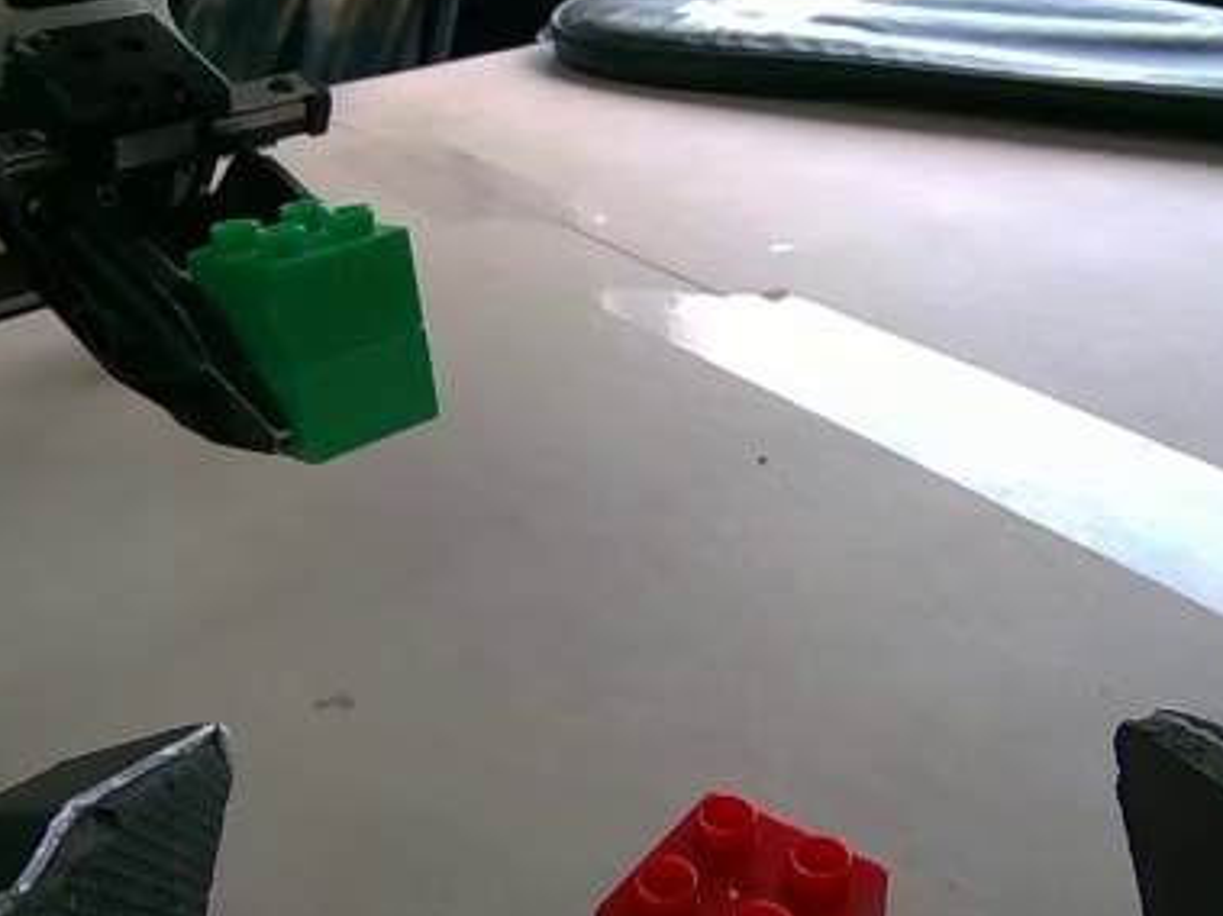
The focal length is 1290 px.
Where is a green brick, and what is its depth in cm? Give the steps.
Pixel: (317, 295)
Endpoints: (284, 216), (374, 440)
Size in the image = sqrt((374 - 284)^2 + (440 - 216)^2) = 241 px
Actual size ≈ 4.3 cm
Distance = focal length * actual size / size in the image = 1290 * 4.3 / 241 = 23.0 cm
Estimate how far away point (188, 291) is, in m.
0.238
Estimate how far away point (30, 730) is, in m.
0.278
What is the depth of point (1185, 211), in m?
0.469
